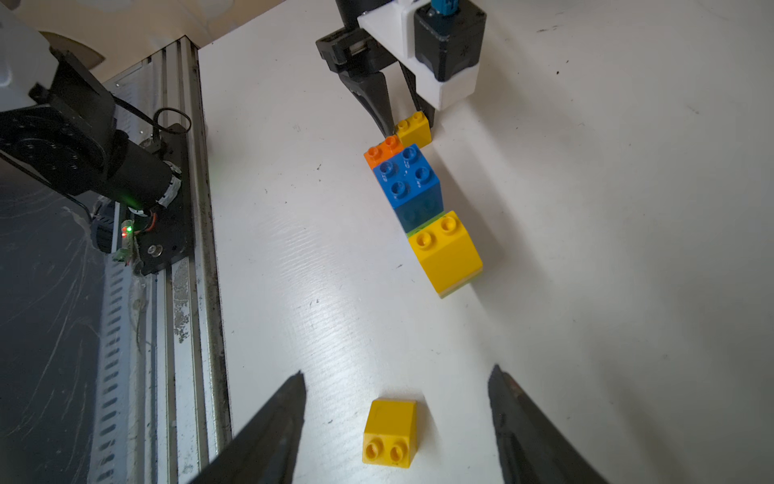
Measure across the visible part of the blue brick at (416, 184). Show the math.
Physical span ≈ 3.2 cm
Edges: (389, 199), (435, 175)
Span in pixels = sqrt((435 - 389)^2 + (199 - 175)^2) = 52 px
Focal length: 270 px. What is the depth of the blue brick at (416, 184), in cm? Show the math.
Depth = focal length * physical span / span in pixels = 270 * 3.2 / 52 = 16.6 cm
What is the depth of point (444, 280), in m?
0.161
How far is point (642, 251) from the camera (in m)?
0.208
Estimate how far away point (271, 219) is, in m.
0.294
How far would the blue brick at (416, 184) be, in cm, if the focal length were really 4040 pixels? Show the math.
Depth = focal length * physical span / span in pixels = 4040 * 3.2 / 52 = 248.6 cm
